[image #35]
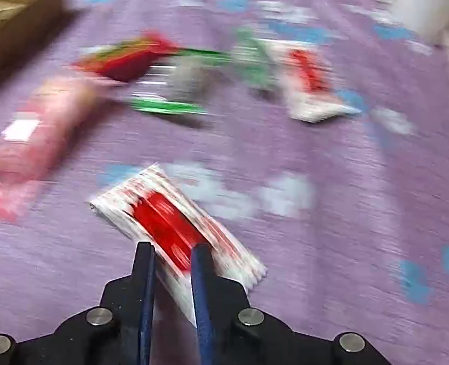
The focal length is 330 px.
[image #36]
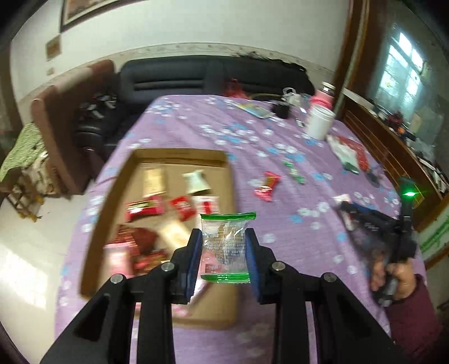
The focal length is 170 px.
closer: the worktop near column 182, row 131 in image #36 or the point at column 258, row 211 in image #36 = The point at column 258, row 211 in image #36
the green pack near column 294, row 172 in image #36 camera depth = 36.9cm
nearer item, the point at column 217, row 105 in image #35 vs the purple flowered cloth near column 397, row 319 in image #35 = The purple flowered cloth near column 397, row 319 in image #35
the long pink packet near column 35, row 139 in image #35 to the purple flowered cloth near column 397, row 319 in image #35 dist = 19.2cm
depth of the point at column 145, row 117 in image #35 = 17.4cm
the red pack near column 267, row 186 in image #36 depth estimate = 32.2cm
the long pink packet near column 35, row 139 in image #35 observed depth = 13.7cm
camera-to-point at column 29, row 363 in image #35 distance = 5.9cm
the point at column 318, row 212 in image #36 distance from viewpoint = 31.0cm
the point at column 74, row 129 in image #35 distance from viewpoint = 16.2cm
